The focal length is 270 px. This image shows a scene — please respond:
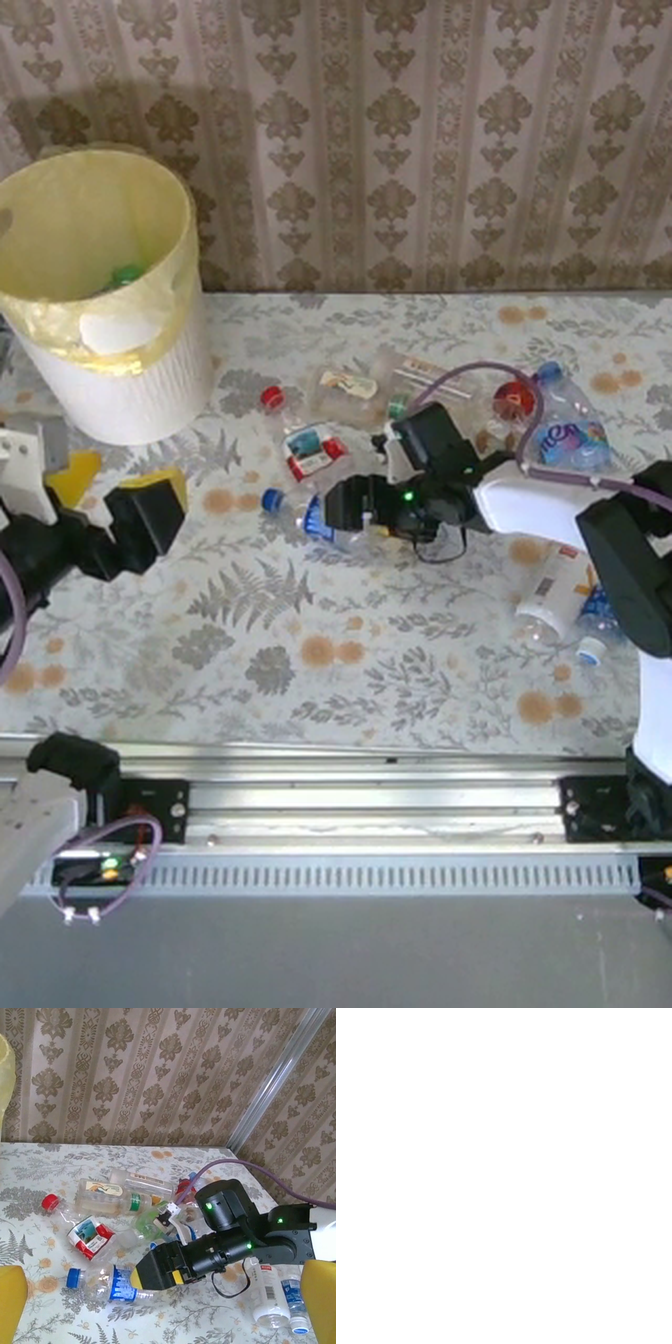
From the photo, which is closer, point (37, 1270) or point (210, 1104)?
point (37, 1270)

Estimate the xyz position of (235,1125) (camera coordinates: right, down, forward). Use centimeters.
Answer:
(25.4, -19.1, 104.0)

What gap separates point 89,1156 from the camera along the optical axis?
0.717m

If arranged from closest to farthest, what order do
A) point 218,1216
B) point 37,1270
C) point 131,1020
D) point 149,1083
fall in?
point 218,1216, point 37,1270, point 131,1020, point 149,1083

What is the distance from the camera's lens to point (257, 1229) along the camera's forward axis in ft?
1.285

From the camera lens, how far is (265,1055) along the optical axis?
0.857 meters

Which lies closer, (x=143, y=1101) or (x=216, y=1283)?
(x=216, y=1283)

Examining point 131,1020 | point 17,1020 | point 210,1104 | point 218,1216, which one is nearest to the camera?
point 218,1216

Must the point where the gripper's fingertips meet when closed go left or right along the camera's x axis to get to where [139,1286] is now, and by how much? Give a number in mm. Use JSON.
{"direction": "left", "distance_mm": 43}

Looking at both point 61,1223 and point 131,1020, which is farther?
point 131,1020

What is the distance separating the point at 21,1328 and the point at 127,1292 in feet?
0.520

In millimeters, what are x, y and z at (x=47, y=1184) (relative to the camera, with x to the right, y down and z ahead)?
(-267, 19, 590)

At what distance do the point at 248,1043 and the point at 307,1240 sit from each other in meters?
0.643

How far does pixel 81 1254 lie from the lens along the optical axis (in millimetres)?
499

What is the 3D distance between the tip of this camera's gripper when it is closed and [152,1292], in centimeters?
39.2

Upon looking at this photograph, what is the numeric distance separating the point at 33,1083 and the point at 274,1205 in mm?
755

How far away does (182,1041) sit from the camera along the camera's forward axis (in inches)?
27.28

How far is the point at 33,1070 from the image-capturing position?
1.874 ft

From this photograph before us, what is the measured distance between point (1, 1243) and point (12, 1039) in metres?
0.389

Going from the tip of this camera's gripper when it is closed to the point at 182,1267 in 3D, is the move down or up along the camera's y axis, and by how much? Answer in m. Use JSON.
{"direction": "down", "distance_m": 0.102}

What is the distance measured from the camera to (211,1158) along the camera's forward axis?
946mm

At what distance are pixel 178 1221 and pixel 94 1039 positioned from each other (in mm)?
433

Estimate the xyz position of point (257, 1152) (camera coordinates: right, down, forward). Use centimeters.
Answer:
(33.2, -8.7, 102.1)

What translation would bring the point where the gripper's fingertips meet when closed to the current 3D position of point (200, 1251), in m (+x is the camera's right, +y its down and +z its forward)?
(0.051, 0.079, 0.320)

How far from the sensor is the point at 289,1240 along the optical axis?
363 millimetres

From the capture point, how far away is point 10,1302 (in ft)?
0.275

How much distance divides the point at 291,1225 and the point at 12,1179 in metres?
0.536
